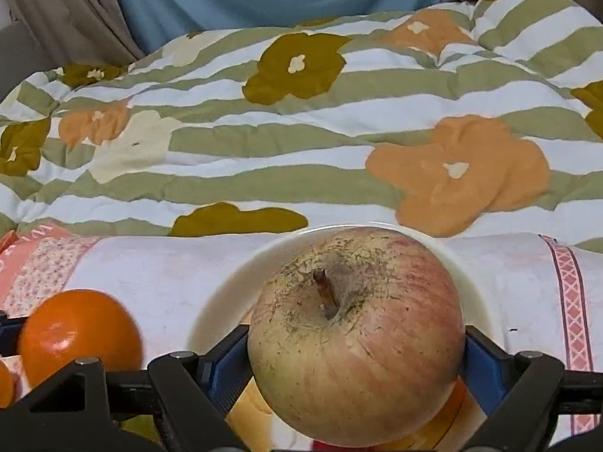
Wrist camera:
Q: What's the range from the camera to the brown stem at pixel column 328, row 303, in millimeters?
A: approximately 117mm
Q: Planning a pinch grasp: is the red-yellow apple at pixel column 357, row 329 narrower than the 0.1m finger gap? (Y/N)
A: Y
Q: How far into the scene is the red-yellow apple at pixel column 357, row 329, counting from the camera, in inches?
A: approximately 4.1in
